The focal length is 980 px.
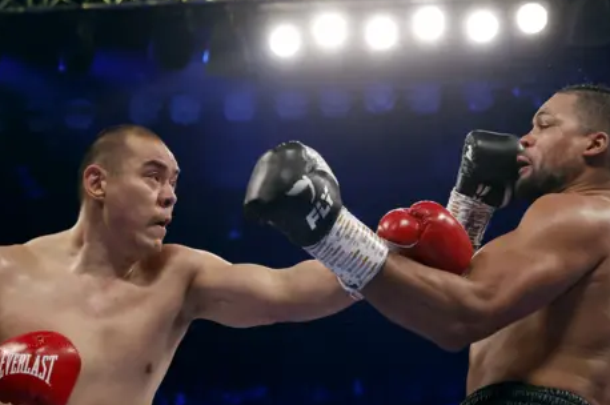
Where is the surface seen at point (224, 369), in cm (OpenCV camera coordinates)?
(-60, 124, 726)

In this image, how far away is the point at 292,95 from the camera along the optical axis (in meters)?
6.64

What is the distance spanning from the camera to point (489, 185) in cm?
241

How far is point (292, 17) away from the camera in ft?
19.3

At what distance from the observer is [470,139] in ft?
8.03

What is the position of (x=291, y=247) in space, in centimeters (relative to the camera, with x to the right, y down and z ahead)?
(-10, 33, 732)

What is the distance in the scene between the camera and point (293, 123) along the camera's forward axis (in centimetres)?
682

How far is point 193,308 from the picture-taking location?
2.54 metres

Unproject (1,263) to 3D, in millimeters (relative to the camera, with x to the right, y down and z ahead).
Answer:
(-758, 152, 2442)

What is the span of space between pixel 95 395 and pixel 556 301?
3.58ft

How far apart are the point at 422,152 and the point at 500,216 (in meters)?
0.70

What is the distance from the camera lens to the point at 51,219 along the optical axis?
7.34 m

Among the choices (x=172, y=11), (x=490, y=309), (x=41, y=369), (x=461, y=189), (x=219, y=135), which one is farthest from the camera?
(x=219, y=135)

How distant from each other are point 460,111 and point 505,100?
0.31 meters

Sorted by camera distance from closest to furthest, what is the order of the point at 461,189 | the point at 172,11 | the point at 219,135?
the point at 461,189, the point at 172,11, the point at 219,135

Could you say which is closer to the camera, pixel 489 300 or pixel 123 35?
pixel 489 300

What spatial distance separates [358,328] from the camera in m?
7.20

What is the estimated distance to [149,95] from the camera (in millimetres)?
6945

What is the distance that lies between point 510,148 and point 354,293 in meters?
0.65

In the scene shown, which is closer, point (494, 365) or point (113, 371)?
point (494, 365)

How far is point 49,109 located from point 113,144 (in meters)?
4.54

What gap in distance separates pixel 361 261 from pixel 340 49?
4.40 meters

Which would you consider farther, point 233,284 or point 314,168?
point 233,284
